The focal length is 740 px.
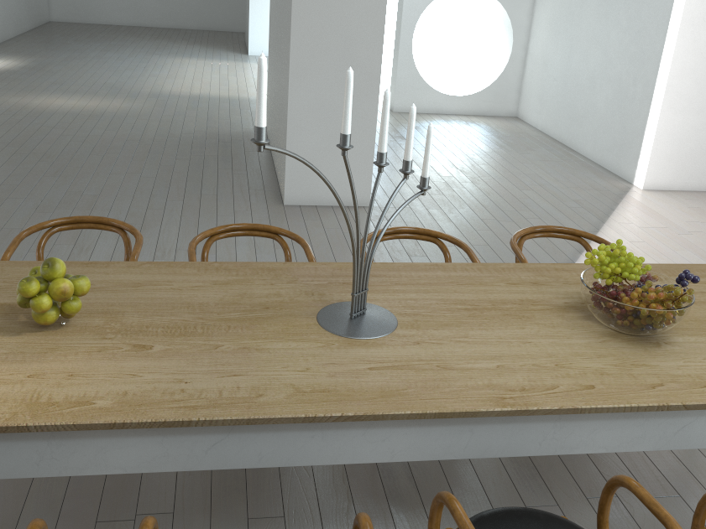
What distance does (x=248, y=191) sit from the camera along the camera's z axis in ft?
20.4

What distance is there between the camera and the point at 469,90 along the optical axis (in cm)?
1016

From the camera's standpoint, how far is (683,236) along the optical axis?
595 centimetres

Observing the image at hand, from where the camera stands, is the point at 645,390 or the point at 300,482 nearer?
the point at 645,390

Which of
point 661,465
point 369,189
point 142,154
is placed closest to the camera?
point 661,465

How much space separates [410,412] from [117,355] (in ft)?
2.76

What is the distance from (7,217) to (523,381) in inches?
171

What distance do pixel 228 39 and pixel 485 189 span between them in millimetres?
10971

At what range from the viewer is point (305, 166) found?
19.3 feet

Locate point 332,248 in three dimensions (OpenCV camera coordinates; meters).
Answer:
(-0.15, -0.11, 5.16)

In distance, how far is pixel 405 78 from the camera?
32.0 ft

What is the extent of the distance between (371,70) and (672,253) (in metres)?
2.65

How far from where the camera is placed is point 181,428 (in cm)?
191

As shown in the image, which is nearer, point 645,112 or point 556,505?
point 556,505

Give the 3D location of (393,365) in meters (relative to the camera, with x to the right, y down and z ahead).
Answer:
(0.12, 0.30, 2.17)

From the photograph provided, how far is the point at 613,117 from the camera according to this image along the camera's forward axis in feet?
25.3

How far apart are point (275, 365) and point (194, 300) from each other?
0.49 m

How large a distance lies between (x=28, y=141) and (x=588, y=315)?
624 cm

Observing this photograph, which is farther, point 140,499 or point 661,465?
point 661,465

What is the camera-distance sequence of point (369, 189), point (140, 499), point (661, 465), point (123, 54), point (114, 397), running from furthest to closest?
point (123, 54) > point (369, 189) > point (661, 465) > point (140, 499) > point (114, 397)

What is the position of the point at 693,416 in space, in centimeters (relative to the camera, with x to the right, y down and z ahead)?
(99, 44, 217)

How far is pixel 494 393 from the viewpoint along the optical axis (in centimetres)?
207

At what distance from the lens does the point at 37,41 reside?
13732 millimetres
